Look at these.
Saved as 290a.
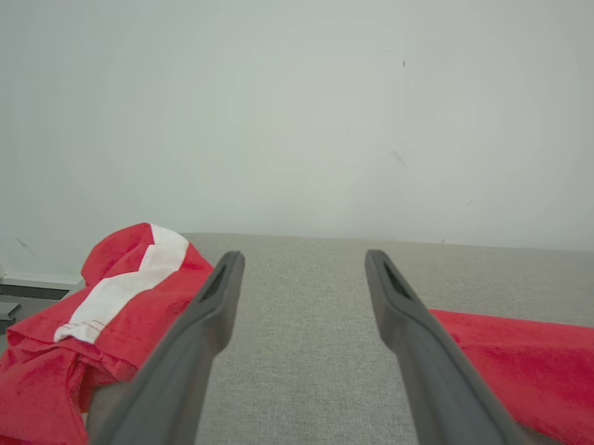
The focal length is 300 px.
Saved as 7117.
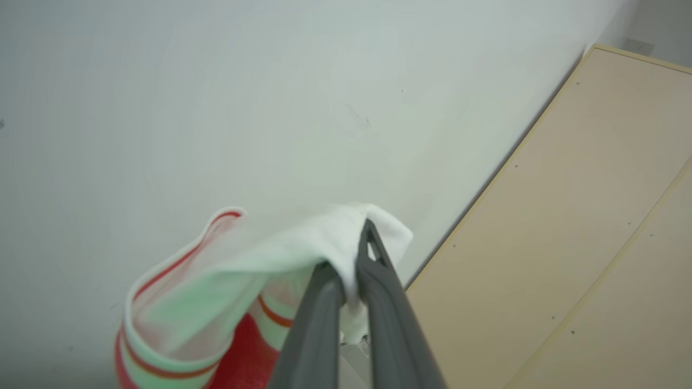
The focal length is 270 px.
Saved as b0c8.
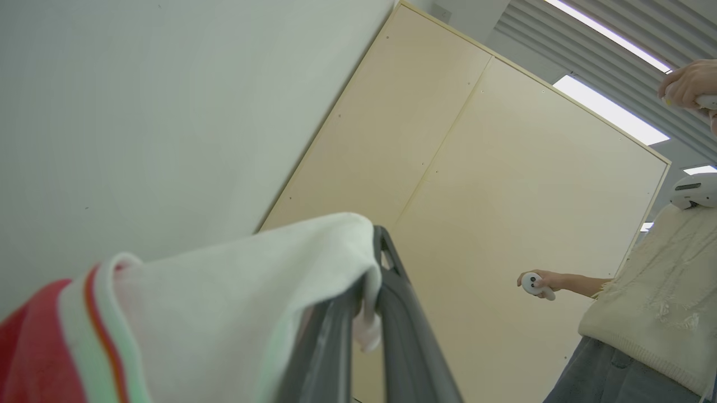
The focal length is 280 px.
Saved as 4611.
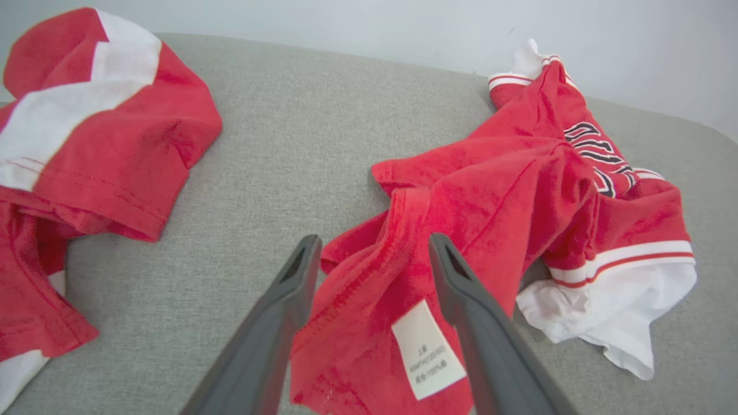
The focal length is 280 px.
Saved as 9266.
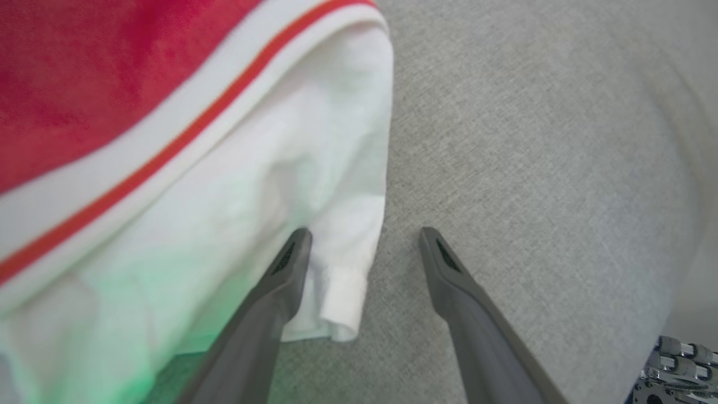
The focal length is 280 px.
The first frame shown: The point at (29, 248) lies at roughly twenty-nine inches from the camera.
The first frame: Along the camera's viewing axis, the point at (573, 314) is twelve inches out.
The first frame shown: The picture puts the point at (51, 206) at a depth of twenty-seven inches.
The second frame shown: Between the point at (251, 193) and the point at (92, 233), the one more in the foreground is the point at (92, 233).
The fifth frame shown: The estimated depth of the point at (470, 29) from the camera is five inches.
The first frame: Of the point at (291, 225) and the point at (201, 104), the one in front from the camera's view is the point at (201, 104).
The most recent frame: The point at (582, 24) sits six inches from the camera.
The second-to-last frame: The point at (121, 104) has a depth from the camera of seven inches.
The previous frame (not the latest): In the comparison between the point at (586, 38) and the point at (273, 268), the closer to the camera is the point at (273, 268).
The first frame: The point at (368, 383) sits nine inches from the camera.
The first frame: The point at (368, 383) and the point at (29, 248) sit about thirty-five inches from each other.
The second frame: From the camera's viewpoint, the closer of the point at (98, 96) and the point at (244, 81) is the point at (98, 96).
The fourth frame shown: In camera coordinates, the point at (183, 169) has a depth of eight inches.
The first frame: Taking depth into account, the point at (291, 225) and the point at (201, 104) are twelve inches apart.
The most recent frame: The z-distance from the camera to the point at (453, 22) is five inches.
